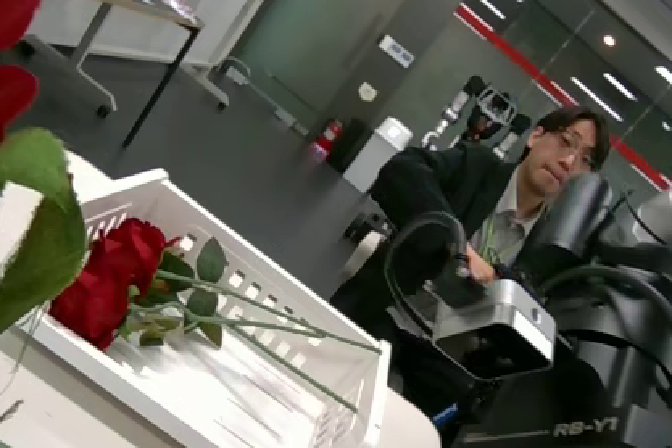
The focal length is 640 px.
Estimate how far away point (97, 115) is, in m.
3.216
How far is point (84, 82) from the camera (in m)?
3.255
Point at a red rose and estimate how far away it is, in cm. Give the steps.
Position in the image: (97, 311)
Opposite edges: (75, 333), (111, 276)
Span in pixels = √((111 − 75)² + (333 − 276)²) = 67 px
True span ≈ 6.2 cm
Distance from the camera = focal length × true span ÷ span in pixels = 640 × 6.2 ÷ 67 = 59.2 cm
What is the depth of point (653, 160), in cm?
553.0
